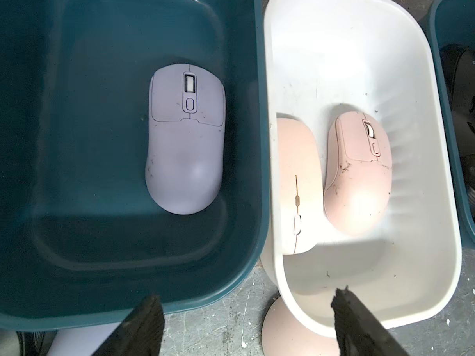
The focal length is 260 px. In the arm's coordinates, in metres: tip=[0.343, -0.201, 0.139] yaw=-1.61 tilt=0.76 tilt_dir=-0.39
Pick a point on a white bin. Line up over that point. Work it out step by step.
White bin: pixel (347, 48)
Where the gripper would land: (218, 282)
Gap right in the picture ≈ 0.136 m
Gap up in the picture ≈ 0.196 m
Picture right, in the arm's axes = (cos(yaw), sin(yaw)) = (cos(-1.61), sin(-1.61)) = (-0.039, -0.999)
Picture up, in the arm's axes = (-sin(yaw), cos(yaw)) = (0.999, -0.039)
Move = gap right * picture right + gap up * picture up = 0.136 * (-0.039, -0.999) + 0.196 * (0.999, -0.039) = (0.191, -0.144) m
Goal = tip + move = (0.343, -0.201) + (0.191, -0.144) = (0.534, -0.345) m
Length of the move = sqrt(0.191^2 + (-0.144)^2) = 0.239 m
Already lined up (within 0.02 m)? 0.239 >= 0.02, so no
